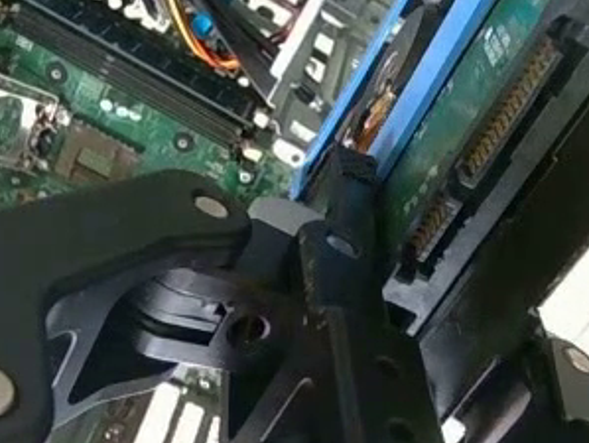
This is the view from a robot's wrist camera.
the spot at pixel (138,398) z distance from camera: 50.5 centimetres
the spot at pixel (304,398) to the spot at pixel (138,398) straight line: 43.7 centimetres
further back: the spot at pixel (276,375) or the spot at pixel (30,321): the spot at pixel (276,375)
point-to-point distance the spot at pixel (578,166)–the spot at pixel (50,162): 39.0 centimetres
